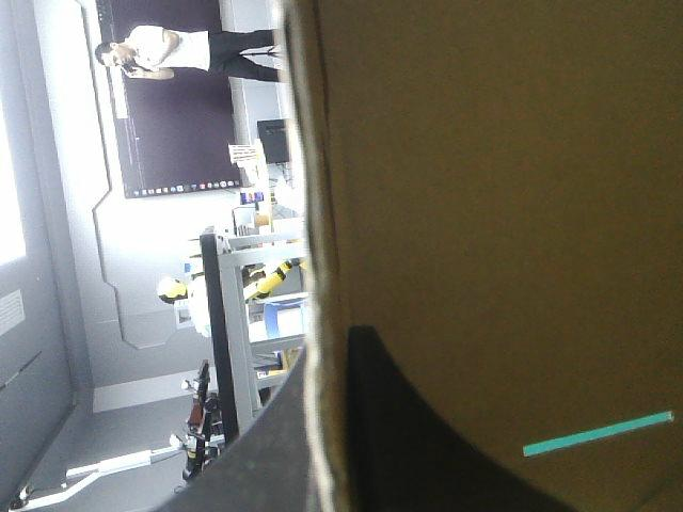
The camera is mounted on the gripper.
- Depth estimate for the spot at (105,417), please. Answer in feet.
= 12.5
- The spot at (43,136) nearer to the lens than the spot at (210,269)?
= nope
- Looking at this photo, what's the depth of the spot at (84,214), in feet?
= 12.3
